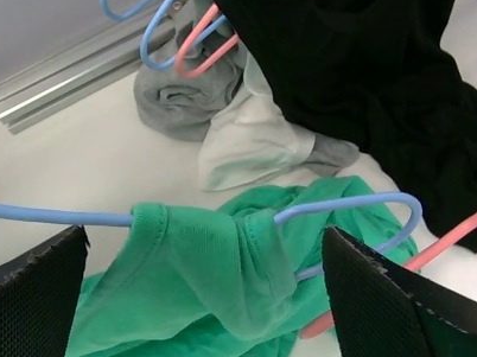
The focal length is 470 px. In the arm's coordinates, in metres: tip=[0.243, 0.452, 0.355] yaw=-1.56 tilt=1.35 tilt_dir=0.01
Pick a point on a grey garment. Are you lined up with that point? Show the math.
Grey garment: pixel (332, 154)
Where the gripper would land if it went straight down: (211, 351)
Gap right in the picture ≈ 0.134 m
Gap up in the picture ≈ 0.201 m
Picture right, in the arm's axes = (cos(yaw), sin(yaw)) = (cos(-1.56), sin(-1.56)) = (0.011, -1.000)
Picture up, in the arm's axes = (-sin(yaw), cos(yaw)) = (1.000, 0.011)
Move = gap right × picture right + gap up × picture up = 0.134 × (0.011, -1.000) + 0.201 × (1.000, 0.011) = (0.202, -0.132) m
Target = tip + move = (0.243, 0.452) + (0.202, -0.132) = (0.445, 0.320) m
Length of the move = √(0.202² + (-0.132)²) = 0.241 m
Lined up (within 0.02 m)? 0.241 ≥ 0.02, so no
